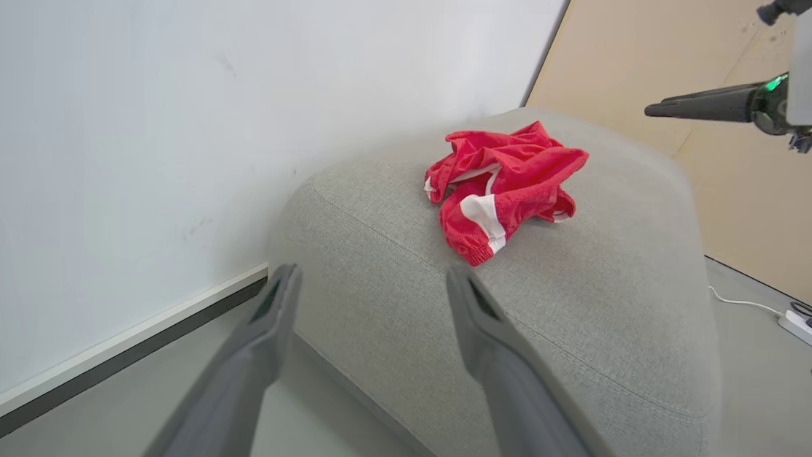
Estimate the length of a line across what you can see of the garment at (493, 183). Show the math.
Physical size ≈ 14.5 cm
Opposite edges: (440, 212), (564, 147)
Apparent size = √((564 - 440)² + (212 - 147)²) = 140 px
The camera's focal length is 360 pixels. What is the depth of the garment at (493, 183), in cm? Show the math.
Depth = focal length × physical size / apparent size = 360 × 14.5 / 140 = 37.3 cm
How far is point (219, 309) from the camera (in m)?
0.653
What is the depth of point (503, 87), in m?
1.263
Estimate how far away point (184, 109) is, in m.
0.432
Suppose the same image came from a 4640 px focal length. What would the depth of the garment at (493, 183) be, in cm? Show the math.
Depth = focal length × physical size / apparent size = 4640 × 14.5 / 140 = 480.6 cm
